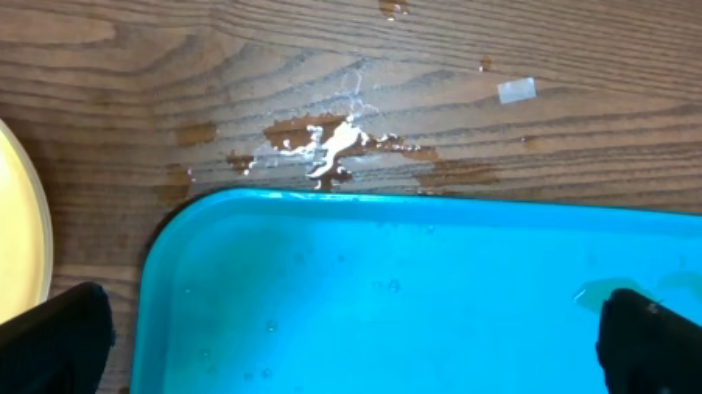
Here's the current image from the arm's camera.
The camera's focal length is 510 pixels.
**In the direction the fingers point, how far is the small white scrap at (517, 91) ahead of the jaws?
1) 22.1 cm
2) 12.7 cm
3) 7.3 cm**
1) 22.1 cm

**How far left or right should I steer the arm to line up with the small white scrap at (517, 91)?
1) 9.9 cm right
2) 9.9 cm left**
1) 9.9 cm right

